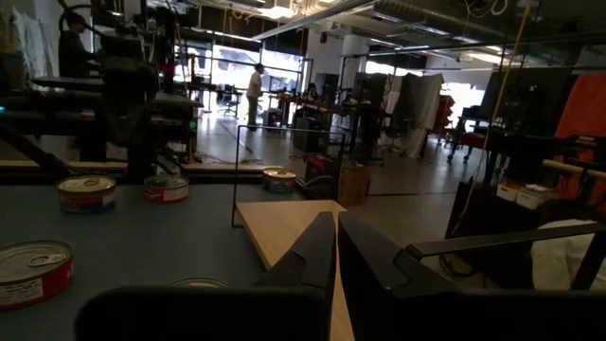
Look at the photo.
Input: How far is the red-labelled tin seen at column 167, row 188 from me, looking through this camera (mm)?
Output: about 607 mm
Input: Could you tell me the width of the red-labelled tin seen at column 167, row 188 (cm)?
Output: about 8.0 cm
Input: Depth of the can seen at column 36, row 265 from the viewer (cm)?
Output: about 32.7 cm
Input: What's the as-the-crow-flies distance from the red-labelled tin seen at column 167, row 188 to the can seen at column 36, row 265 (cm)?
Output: about 28.9 cm
